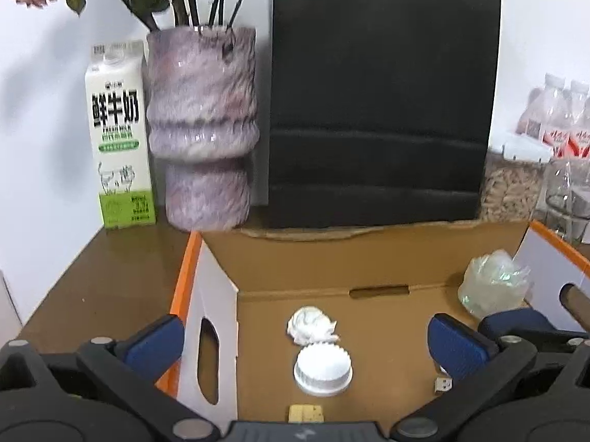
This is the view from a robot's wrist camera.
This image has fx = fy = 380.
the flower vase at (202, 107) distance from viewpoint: 37.7 cm.
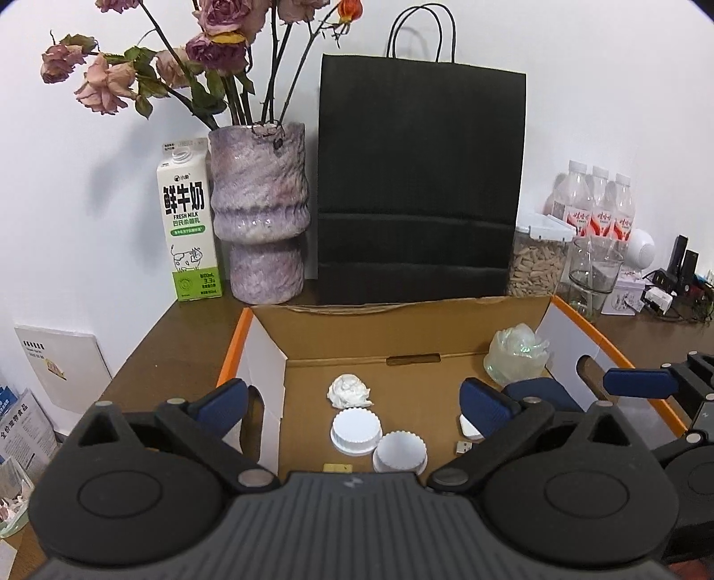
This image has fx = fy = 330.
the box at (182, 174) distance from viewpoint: 38.2 cm.
